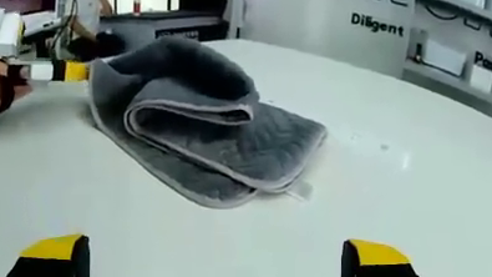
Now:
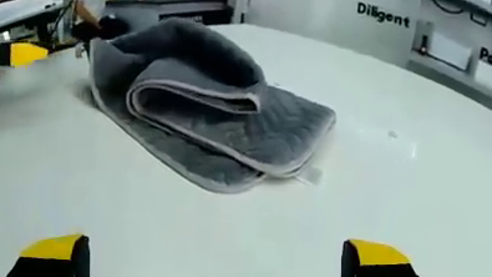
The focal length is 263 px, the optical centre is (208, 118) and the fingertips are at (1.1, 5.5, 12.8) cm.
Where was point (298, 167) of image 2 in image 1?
[289, 182]
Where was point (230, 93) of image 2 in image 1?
[223, 107]
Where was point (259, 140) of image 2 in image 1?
[251, 157]
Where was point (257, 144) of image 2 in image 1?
[249, 161]
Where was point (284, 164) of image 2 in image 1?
[275, 180]
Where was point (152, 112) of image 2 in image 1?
[149, 132]
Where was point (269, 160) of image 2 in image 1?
[261, 176]
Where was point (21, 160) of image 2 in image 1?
[24, 177]
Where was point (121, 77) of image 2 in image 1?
[119, 97]
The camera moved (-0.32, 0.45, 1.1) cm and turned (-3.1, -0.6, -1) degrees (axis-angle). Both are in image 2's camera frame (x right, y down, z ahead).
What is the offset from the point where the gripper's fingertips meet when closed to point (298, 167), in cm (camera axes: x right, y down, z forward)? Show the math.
Same point in image 1: (289, 182)
Lens distortion: small
Without the rotation = (289, 182) rotated by (3.1, 0.6, 1) degrees = (290, 169)
Shift in x = 290 − 298 = -8 px, too small to triangulate
Estimated depth ≈ 22.7 cm
Right of the camera ≈ 8.2 cm
Down from the camera ≈ 4.5 cm
From the fingertips = (right, down, depth) − fingertips = (8.2, 4.5, 22.7) − (1.1, 5.5, 12.8) = (7.1, -1.0, 9.9) cm
If I closed now, would that point be between the fingertips? no
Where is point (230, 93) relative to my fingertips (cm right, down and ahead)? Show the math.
Same point in image 1: (223, 107)
Lens distortion: small
Without the rotation = (223, 107) rotated by (3.1, 0.6, 1) degrees = (226, 93)
Shift in x = 226 − 230 = -4 px, too small to triangulate
Estimated depth ≈ 25.7 cm
Right of the camera = (x − centre x) × depth ÷ focal length = (230 − 208) × 25.7 ÷ 263 = 2.1 cm
Down from the camera = (y − centre y) × depth ÷ focal length = (93 − 118) × 25.7 ÷ 263 = -2.4 cm
From the fingertips = (right, down, depth) − fingertips = (2.1, -2.4, 25.7) − (1.1, 5.5, 12.8) = (1.0, -7.9, 12.9) cm
If I closed now, would that point be between the fingertips? no
